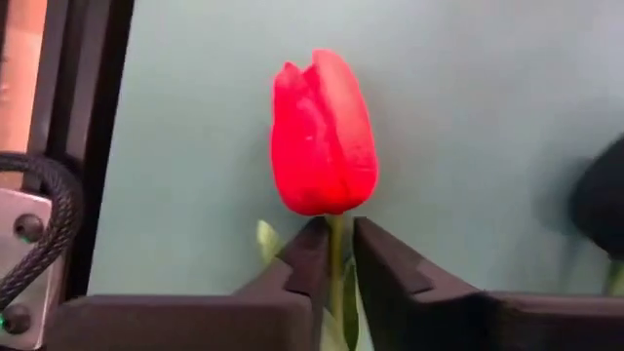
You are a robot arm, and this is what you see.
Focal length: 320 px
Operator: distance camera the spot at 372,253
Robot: 3.2 in
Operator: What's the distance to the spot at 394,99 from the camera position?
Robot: 3.9 in
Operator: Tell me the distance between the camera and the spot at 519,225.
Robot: 4.0 in
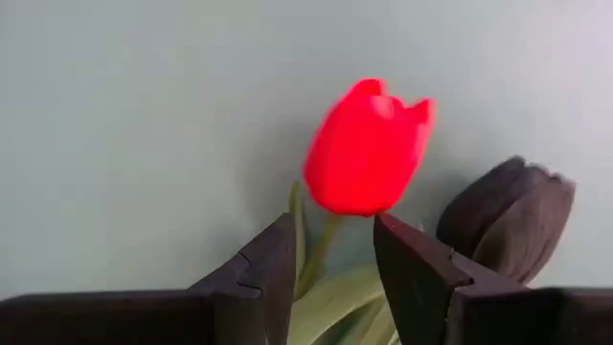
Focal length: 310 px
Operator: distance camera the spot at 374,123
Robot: 3.7 in
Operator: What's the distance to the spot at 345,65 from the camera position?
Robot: 5.0 in
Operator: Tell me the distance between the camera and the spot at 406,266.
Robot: 3.1 in
